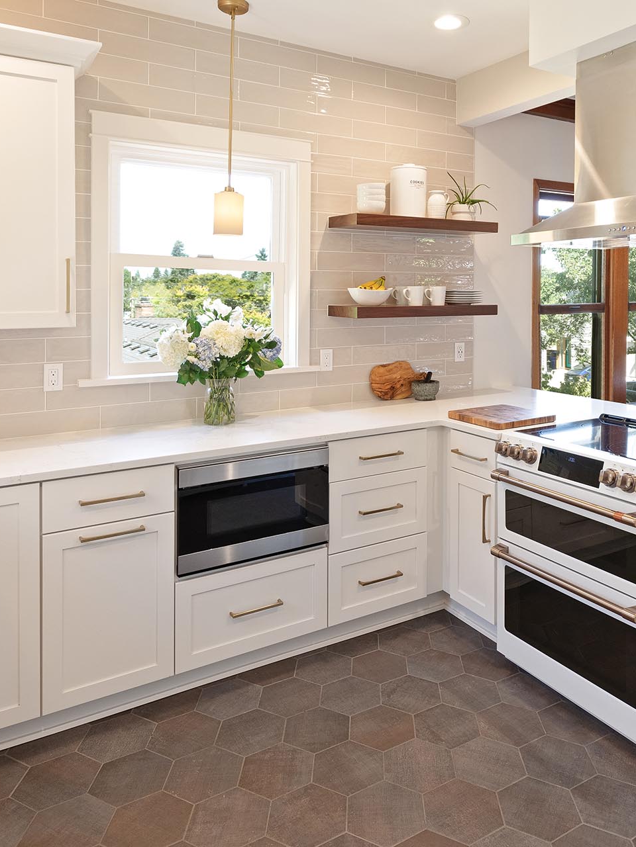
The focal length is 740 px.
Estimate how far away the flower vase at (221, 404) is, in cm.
309.0
